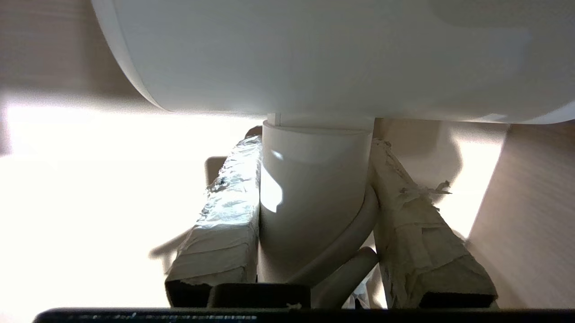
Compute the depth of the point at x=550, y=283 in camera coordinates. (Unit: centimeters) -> 21.0 cm.
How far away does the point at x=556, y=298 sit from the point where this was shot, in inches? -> 8.2 in.
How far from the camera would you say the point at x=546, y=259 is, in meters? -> 0.214 m.
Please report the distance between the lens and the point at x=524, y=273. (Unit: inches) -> 9.0 in.
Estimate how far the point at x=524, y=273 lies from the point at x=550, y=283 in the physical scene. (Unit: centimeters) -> 1.9 cm.
